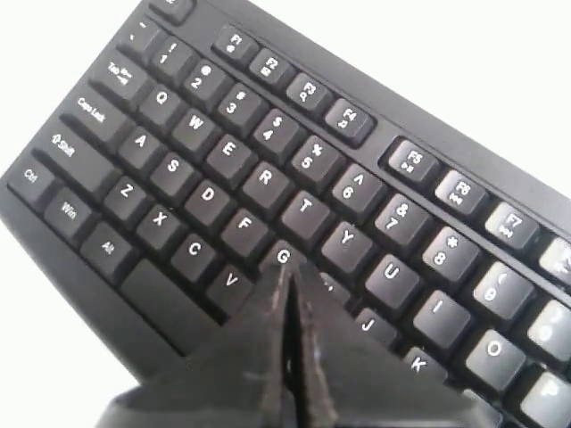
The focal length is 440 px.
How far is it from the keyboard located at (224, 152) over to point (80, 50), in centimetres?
It comes to 10.1 cm.
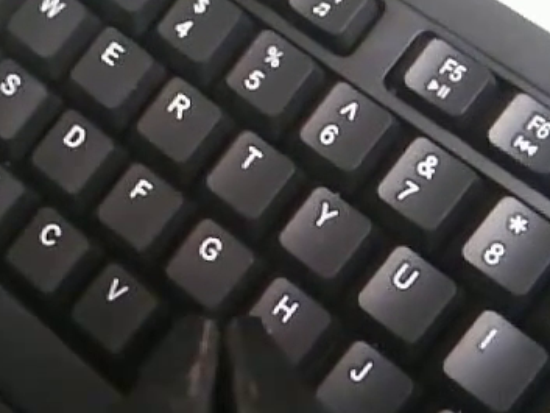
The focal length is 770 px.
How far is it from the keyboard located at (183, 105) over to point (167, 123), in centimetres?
It comes to 0.5 cm.
